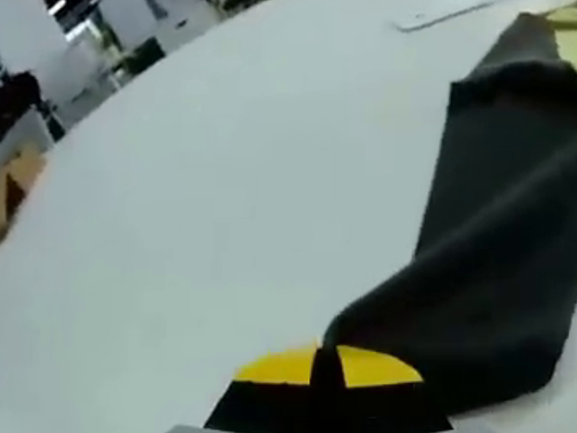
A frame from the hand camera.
which one is more distant the surface at (430, 325) or the surface at (443, 114)
the surface at (443, 114)
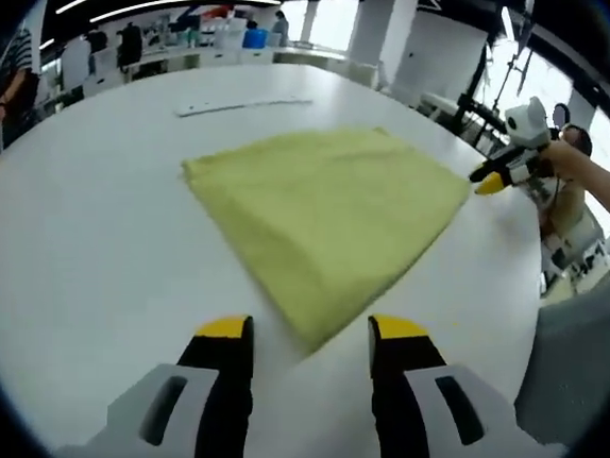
which one is more distant the surface at (281, 312) or the surface at (409, 84)
the surface at (409, 84)
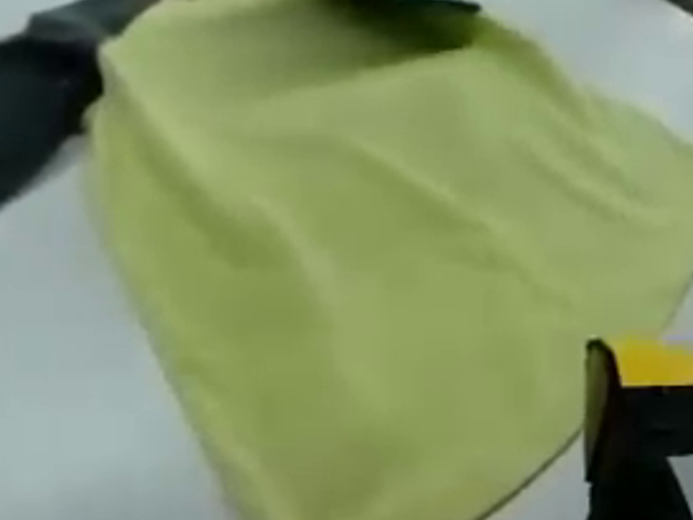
which one is more distant the surface at (295, 188) or the surface at (120, 29)
the surface at (120, 29)
